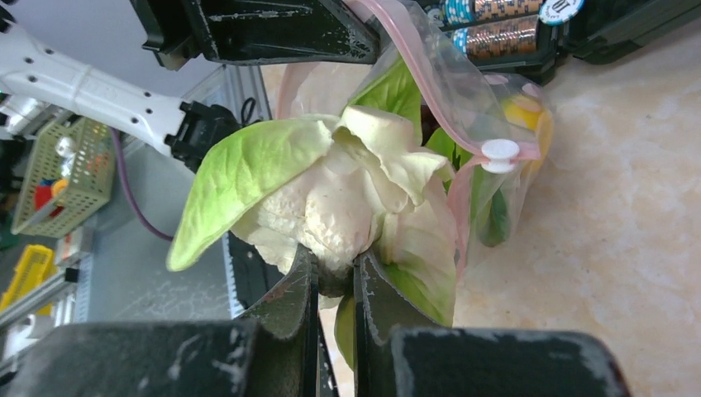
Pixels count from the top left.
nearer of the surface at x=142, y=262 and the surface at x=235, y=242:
the surface at x=235, y=242
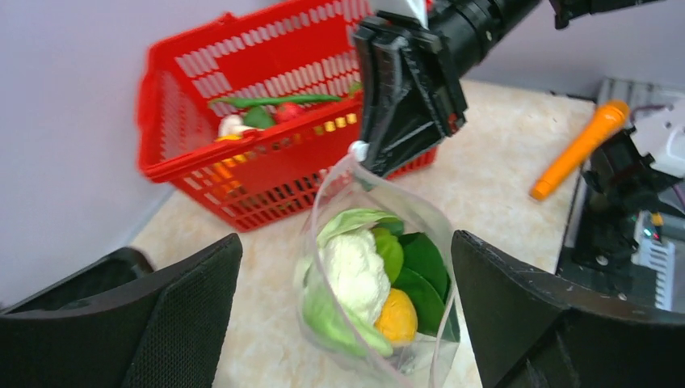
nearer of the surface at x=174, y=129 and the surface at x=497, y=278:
the surface at x=497, y=278
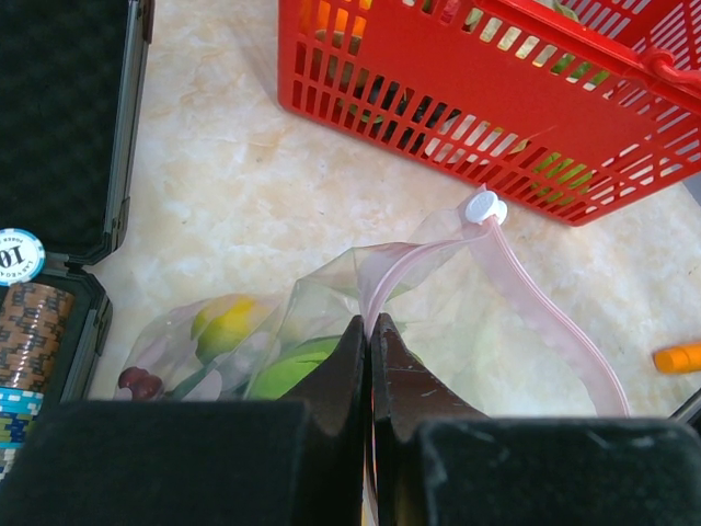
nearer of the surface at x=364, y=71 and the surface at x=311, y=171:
the surface at x=364, y=71
